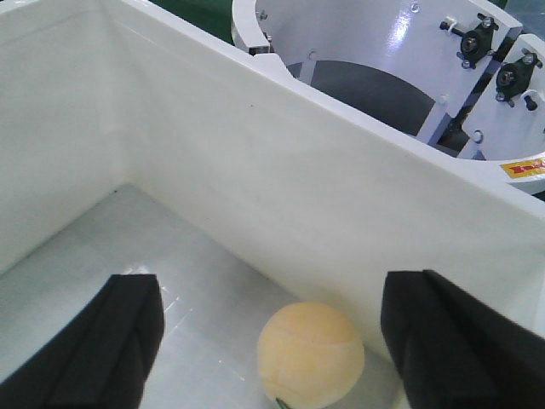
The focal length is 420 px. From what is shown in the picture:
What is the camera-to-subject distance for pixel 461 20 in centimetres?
85.4

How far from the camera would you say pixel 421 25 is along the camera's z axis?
2.940 ft

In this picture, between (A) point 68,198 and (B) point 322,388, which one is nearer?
(B) point 322,388

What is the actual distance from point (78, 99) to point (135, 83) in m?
0.047

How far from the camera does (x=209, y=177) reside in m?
0.355

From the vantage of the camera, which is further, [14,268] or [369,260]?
[14,268]

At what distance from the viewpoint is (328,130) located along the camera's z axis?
25.1 centimetres

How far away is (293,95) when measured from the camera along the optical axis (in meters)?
0.250

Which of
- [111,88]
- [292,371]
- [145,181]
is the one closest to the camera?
[292,371]

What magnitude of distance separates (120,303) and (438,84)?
938mm

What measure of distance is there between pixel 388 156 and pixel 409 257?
75 mm

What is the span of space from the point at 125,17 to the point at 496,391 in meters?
0.310

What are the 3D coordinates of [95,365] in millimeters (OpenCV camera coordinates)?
(-31, 31, 75)

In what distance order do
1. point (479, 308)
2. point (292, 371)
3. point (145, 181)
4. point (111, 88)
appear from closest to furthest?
1. point (479, 308)
2. point (292, 371)
3. point (111, 88)
4. point (145, 181)

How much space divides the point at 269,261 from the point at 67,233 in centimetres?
19.1

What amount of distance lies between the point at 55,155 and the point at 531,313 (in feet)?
1.125

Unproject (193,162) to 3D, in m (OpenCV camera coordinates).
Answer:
(-0.066, -0.024, 0.355)

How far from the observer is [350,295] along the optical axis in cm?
33.1

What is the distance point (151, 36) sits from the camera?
0.296m

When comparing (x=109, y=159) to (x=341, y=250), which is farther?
(x=109, y=159)

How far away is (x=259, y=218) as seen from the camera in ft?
1.132

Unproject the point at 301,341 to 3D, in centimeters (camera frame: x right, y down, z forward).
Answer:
(2.1, 10.8, 30.3)

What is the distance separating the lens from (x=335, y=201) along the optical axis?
0.928ft
